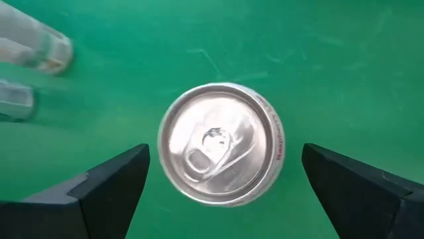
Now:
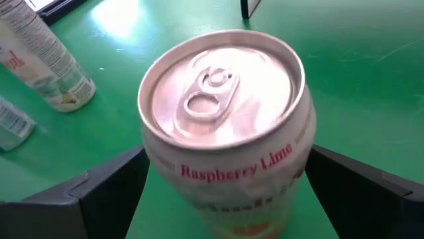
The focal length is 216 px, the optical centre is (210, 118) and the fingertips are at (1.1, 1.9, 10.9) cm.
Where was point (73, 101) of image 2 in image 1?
[58, 65]
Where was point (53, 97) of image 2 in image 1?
[39, 66]
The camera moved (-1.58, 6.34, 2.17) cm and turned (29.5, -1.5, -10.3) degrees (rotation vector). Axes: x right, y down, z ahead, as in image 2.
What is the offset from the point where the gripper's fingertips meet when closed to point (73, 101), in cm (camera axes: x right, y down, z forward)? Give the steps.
In image 1: (58, 65)
Lens distortion: small
Corrected for the turn = (58, 65) rotated by (-29.5, 1.5, 10.3) degrees = (71, 153)
Disparity in y = 153 - 101 = 52 px
Pixels from centre = 153 - 118 = 35 px
Depth = (focal length * move down - pixels from centre * move ahead) / disparity = (216 * 6.34 - 35 * 2.17) / 52 = (1369.44 - 75.95) / 52 = 1293.49 / 52 = 24.9 cm
Right of the camera ≈ -16.1 cm
Down from the camera ≈ -1.9 cm
From the fingertips = (right, down, depth) - fingertips = (-16.1, -1.9, 24.9) - (1.1, 1.9, 10.9) = (-17.2, -3.8, 14.0) cm
Would closing now pinch that exact spot? no
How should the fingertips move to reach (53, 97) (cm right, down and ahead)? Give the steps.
In image 1: (39, 66)
Lens distortion: small
Corrected for the turn = (39, 66) rotated by (-29.5, 1.5, 10.3) degrees = (53, 150)
Disparity in y = 150 - 97 = 53 px
Pixels from centre = 150 - 118 = 32 px
Depth = (focal length * move down - pixels from centre * move ahead) / disparity = (216 * 6.34 - 32 * 2.17) / 53 = (1369.44 - 69.44) / 53 = 1300 / 53 = 24.5 cm
Right of the camera ≈ -18.1 cm
Down from the camera ≈ -2.4 cm
From the fingertips = (right, down, depth) - fingertips = (-18.1, -2.4, 24.5) - (1.1, 1.9, 10.9) = (-19.2, -4.3, 13.6) cm
Would closing now pinch that exact spot? no
